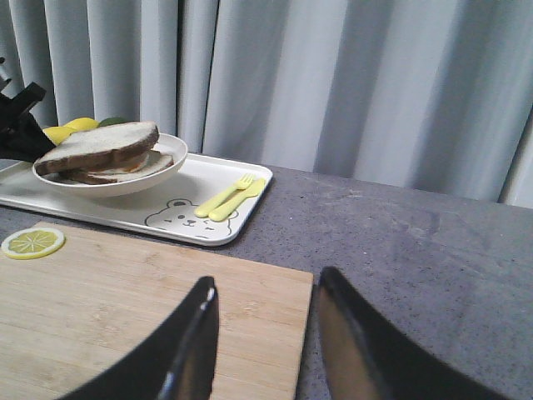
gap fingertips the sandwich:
17.5 inches
